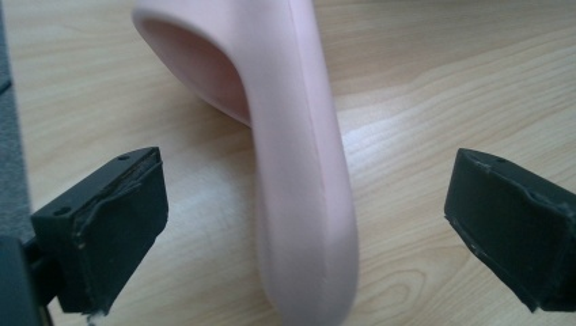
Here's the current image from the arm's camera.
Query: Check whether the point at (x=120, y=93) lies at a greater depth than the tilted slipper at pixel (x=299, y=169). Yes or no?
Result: Yes
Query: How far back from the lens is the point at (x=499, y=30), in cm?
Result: The camera is 28.2 centimeters from the point at (x=499, y=30).
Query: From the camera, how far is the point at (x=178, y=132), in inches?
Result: Depth: 7.1 inches.
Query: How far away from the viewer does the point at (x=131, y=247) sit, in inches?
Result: It's roughly 2.9 inches from the lens.
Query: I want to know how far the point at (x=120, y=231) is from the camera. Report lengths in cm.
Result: 7.0 centimeters or so.
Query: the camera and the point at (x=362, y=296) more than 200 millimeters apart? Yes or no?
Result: No
